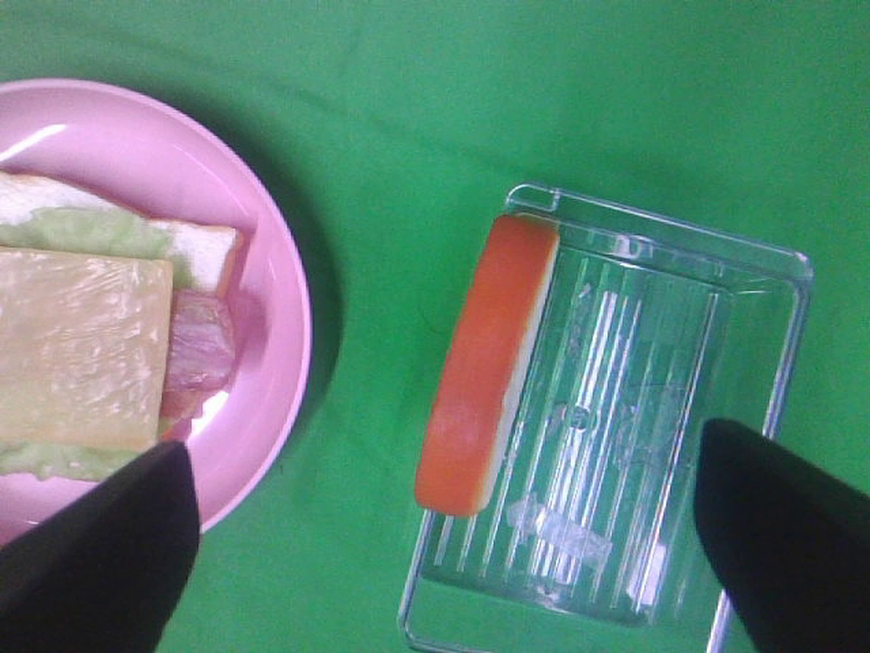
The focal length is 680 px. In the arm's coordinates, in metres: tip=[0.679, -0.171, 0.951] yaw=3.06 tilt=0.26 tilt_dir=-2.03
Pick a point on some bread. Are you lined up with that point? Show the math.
Bread: at (496, 327)
Going straight down, the gripper lands at: (383, 313)
Offset right in the image ≈ 0.026 m
Offset up in the image ≈ 0.015 m (measured in the arm's xy plane; from this camera angle, the point appears below the landing spot)
Image right, in the arm's axes = (cos(yaw), sin(yaw)) = (cos(3.06), sin(3.06)) = (-0.997, 0.082)
Image up, in the arm's axes = (-sin(yaw), cos(yaw)) = (-0.082, -0.997)
Move = offset right × image right + offset up × image up = 0.026 × (-0.997, 0.082) + 0.015 × (-0.082, -0.997) = (-0.027, -0.013) m
Target = tip + move = (0.679, -0.171) + (-0.027, -0.013) = (0.652, -0.184) m
Distance to move = √((-0.027)² + (-0.013)²) = 0.030 m
Lined up (within 0.02 m)? 0.030 ≥ 0.02, so no
